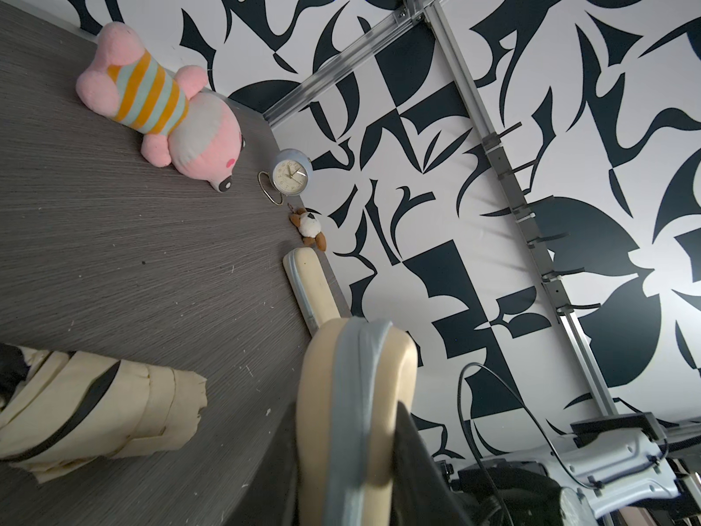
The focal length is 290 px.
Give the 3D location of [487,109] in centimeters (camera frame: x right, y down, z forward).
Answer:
(29.9, -31.5, 64.6)

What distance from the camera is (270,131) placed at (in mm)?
733

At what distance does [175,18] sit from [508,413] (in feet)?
3.341

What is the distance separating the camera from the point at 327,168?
781mm

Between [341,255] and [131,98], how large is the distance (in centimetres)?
56.8

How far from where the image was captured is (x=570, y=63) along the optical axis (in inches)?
23.22

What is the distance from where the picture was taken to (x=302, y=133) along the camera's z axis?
783 mm

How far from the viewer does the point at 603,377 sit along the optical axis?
0.675 metres

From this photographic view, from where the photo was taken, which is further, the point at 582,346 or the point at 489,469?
the point at 582,346

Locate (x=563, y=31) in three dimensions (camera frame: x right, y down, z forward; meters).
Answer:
(0.421, -0.431, 0.583)

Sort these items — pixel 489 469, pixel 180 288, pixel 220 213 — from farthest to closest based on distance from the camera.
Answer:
pixel 220 213
pixel 180 288
pixel 489 469

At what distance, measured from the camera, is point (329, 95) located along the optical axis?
744mm

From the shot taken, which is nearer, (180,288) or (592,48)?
(180,288)

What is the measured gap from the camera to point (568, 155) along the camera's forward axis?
619 millimetres

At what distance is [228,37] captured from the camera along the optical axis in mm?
501

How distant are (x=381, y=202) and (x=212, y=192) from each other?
42.5 cm

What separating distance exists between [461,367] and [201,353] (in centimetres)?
64.9

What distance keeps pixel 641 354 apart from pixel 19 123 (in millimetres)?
1038

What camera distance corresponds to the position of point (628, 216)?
608 mm

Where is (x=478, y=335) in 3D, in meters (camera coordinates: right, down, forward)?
(0.315, 0.167, 0.748)

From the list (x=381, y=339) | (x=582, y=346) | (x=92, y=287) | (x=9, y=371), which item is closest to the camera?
(x=381, y=339)

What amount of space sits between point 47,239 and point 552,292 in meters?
0.822
